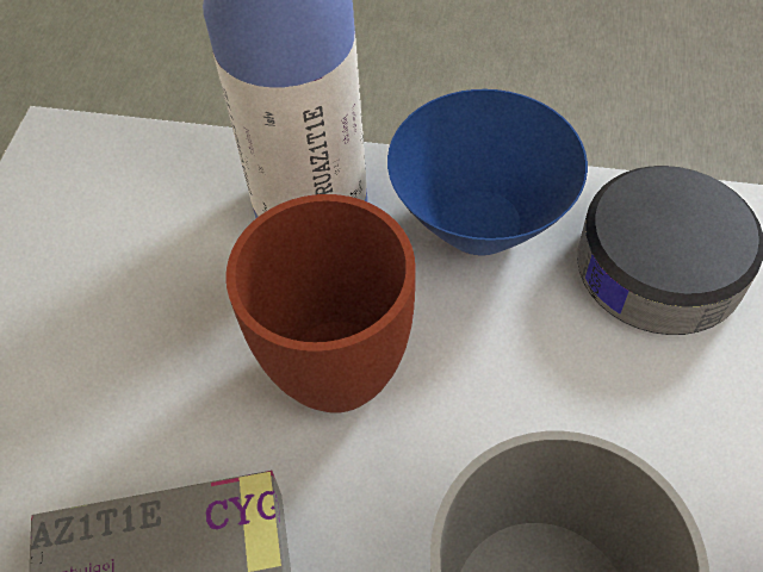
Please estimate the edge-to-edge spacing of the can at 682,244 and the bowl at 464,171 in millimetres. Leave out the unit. 13
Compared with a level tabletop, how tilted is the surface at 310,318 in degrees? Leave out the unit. 70
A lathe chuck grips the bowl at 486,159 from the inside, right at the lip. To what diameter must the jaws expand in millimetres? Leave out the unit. 95
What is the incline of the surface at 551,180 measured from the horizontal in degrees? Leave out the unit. 61
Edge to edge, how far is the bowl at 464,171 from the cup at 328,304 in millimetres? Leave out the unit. 29
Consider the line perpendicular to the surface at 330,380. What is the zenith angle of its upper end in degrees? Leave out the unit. 87
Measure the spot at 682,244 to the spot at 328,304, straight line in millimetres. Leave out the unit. 172
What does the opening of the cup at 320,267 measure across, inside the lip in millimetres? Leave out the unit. 69
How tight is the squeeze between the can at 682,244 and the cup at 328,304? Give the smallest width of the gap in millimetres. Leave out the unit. 97
